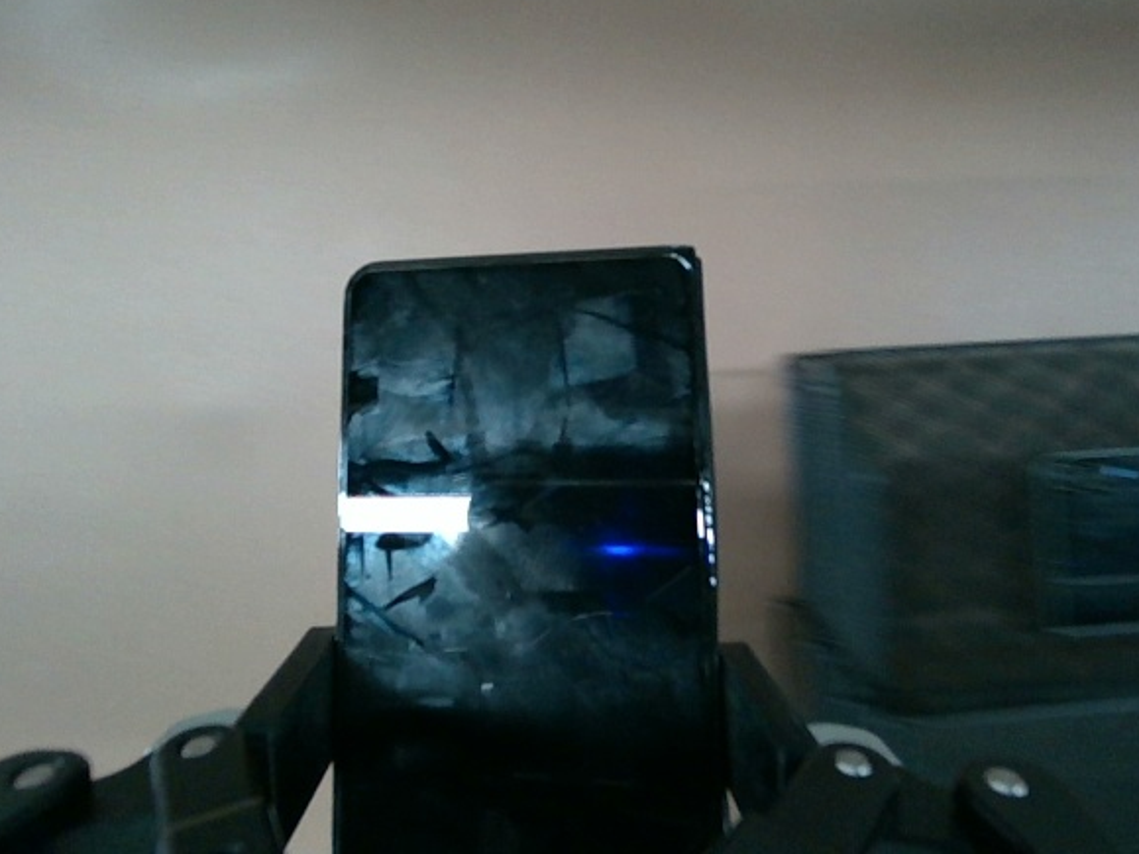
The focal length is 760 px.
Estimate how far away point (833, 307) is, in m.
0.42
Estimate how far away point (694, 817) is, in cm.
13.5
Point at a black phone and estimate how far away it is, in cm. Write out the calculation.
Pixel: (529, 705)
Opposite edges: (340, 550), (713, 550)
Apparent size = 713 - 340 = 373 px
True size ~ 7.2 cm
Depth = focal length * true size / apparent size = 760 * 7.2 / 373 = 14.7 cm
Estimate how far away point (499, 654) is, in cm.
14.3
